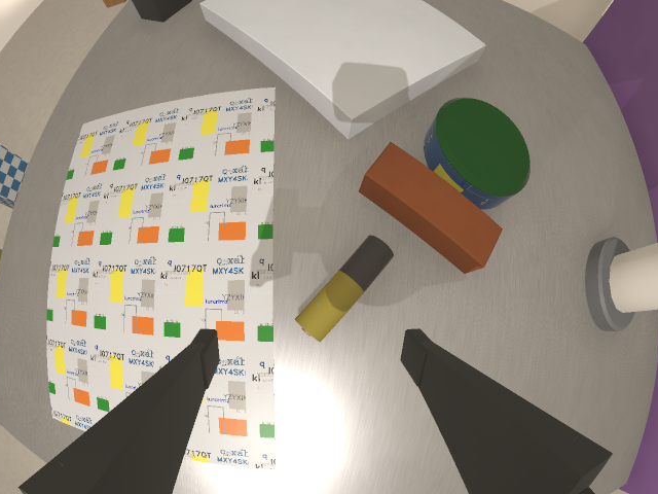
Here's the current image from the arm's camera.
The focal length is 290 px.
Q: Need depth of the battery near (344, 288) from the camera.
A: About 16.8cm
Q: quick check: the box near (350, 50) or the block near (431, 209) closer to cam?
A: The block
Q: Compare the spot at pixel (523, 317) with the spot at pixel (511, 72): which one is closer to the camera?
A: The spot at pixel (523, 317)
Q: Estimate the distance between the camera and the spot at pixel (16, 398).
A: About 14.1cm
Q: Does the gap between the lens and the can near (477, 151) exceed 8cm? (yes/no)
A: Yes
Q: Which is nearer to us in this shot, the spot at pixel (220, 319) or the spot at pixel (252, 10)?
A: The spot at pixel (220, 319)
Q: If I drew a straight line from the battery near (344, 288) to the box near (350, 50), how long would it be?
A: About 18.8cm
